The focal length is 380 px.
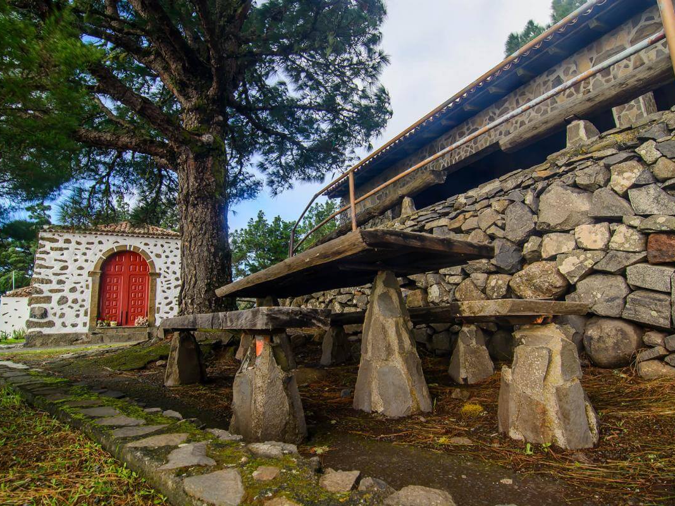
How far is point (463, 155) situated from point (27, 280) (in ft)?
82.4

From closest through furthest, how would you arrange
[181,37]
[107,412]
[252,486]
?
[252,486]
[107,412]
[181,37]

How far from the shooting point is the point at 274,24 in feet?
18.0

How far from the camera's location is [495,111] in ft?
20.0

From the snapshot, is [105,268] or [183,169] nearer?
[183,169]

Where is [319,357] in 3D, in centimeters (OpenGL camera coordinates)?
(-23, -134, -487)

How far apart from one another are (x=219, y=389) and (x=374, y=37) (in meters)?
5.96

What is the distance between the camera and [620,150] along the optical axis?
292cm

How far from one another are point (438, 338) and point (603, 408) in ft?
6.52

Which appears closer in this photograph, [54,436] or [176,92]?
[54,436]

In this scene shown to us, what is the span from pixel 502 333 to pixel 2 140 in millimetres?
3850

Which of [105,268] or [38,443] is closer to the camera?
[38,443]

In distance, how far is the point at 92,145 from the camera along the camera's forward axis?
4925 millimetres

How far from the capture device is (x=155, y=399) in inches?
116

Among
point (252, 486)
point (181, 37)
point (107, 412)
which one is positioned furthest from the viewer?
point (181, 37)

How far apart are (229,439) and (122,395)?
5.40 ft

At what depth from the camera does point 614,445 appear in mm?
1747

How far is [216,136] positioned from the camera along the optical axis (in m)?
5.34

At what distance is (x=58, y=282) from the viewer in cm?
1103

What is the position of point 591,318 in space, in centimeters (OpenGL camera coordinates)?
(187, -48, -289)

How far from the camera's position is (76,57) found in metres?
1.80

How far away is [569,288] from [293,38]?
16.3 ft

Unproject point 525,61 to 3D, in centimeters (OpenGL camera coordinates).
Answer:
(247, 253, -512)
